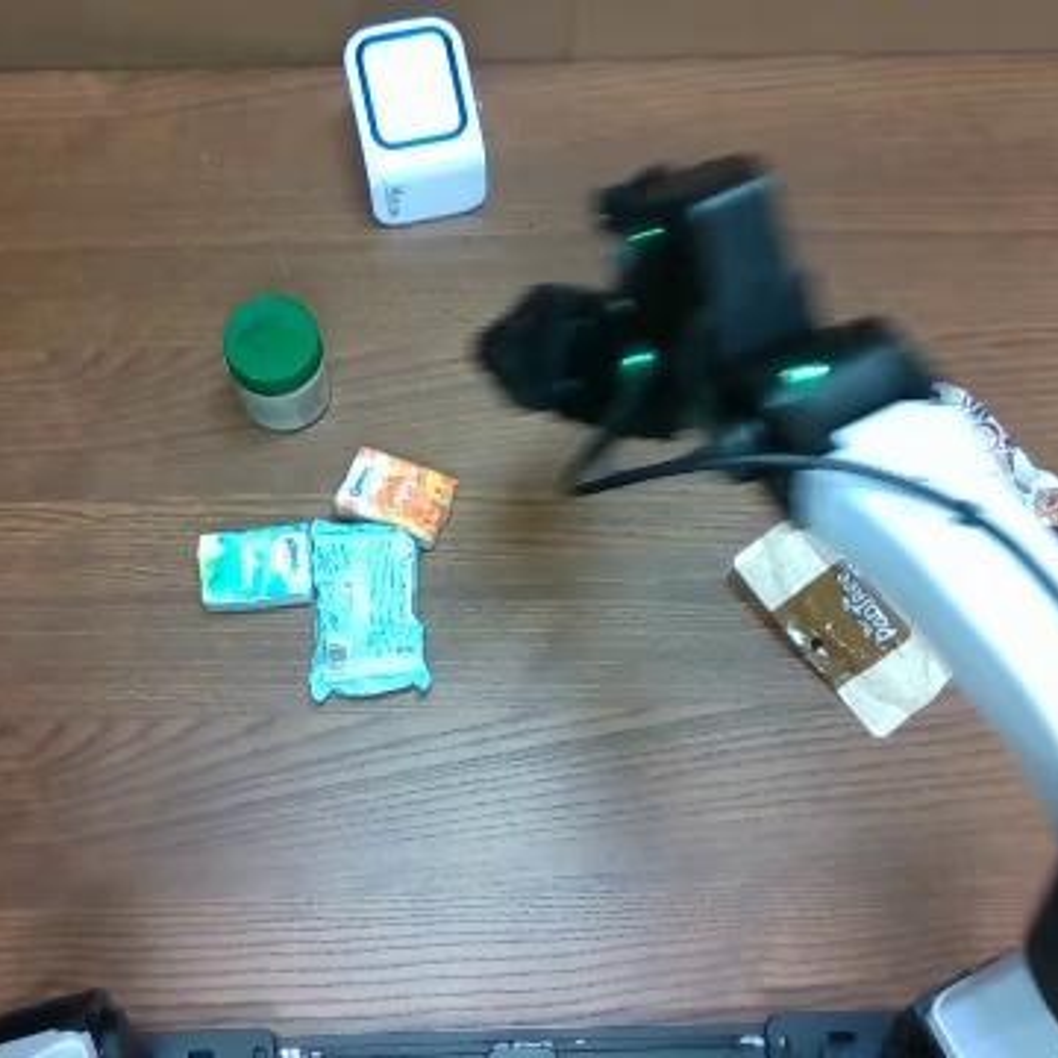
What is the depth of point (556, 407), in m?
0.685
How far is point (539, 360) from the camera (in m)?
0.700
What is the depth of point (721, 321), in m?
0.585
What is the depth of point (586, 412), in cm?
69.7
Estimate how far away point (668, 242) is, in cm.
59.9
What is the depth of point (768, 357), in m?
0.597
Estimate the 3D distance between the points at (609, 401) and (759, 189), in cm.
15.1
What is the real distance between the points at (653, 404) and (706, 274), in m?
0.088
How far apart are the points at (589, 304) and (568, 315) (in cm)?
1.5
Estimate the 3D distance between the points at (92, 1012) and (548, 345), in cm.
41.6
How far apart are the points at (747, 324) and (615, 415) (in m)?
0.125
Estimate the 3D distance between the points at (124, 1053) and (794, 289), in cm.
50.7
